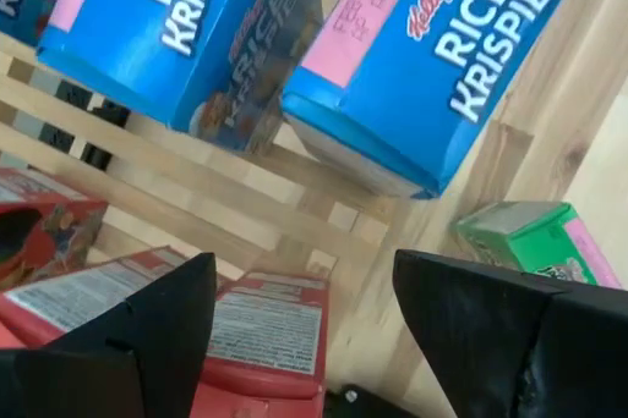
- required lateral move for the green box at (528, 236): right
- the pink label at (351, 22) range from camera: 8 cm
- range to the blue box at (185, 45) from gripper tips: 7 cm
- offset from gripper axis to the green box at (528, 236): 15 cm right, then 5 cm down
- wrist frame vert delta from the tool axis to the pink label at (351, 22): 6 cm up
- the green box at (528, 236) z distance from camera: 24 cm
